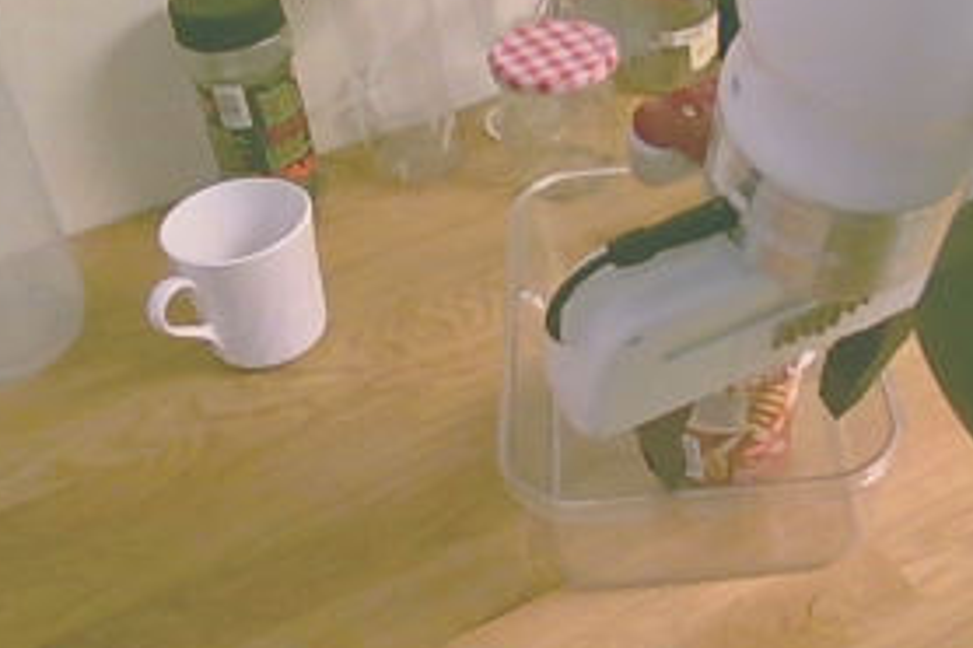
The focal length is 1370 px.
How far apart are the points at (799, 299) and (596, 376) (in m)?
0.083
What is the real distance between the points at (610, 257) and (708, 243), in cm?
3.8
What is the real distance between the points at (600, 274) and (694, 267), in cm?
3.5
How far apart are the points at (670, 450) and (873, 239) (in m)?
0.165
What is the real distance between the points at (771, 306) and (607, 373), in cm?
6.7
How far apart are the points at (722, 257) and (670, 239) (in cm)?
2.5
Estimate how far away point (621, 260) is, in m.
0.429
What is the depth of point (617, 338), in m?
0.440
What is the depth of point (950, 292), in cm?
32.1
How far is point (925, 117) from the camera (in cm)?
37.6
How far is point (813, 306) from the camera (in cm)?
49.3
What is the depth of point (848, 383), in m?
0.597
